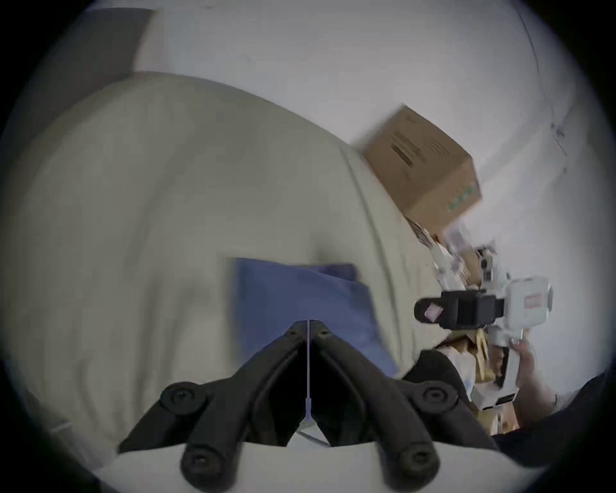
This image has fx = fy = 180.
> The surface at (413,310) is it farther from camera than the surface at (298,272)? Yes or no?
Yes.
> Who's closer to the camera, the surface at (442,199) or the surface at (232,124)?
surface at (232,124)
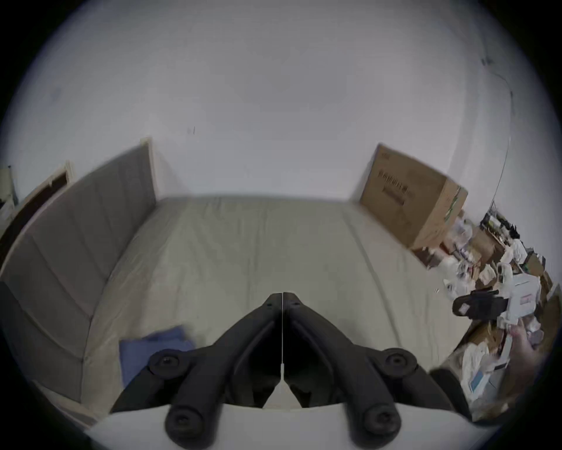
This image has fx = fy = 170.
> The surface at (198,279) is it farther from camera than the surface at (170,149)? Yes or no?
No.
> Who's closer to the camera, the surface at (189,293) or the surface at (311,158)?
surface at (189,293)
